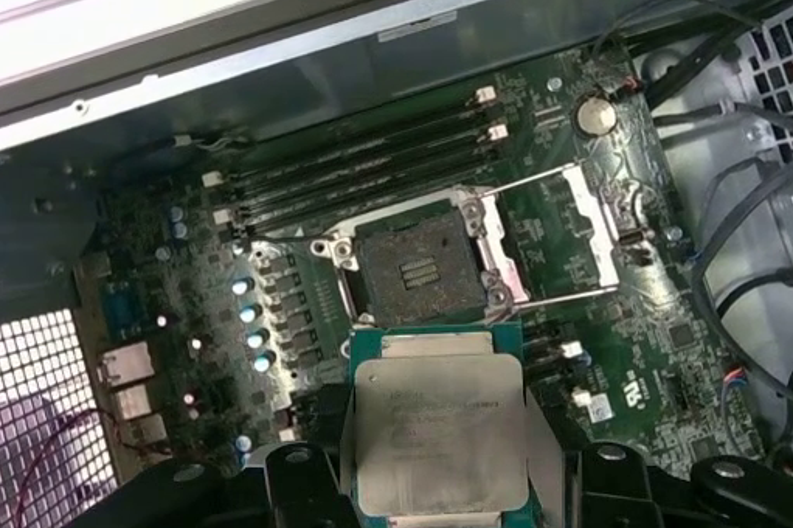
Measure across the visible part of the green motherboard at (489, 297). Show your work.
True size ≈ 28.7 cm
Endpoints: (146, 383), (691, 247)
Size in the image = sqrt((691 - 146)^2 + (383 - 247)^2) = 562 px
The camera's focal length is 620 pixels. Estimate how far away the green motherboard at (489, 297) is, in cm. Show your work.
Distance from the camera = focal length * true size / size in the image = 620 * 28.7 / 562 = 31.7 cm
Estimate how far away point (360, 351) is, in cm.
15.7
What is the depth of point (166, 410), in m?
0.312
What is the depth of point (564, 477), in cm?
11.4
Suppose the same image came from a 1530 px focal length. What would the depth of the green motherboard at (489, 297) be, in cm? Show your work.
Distance from the camera = focal length * true size / size in the image = 1530 * 28.7 / 562 = 78.1 cm
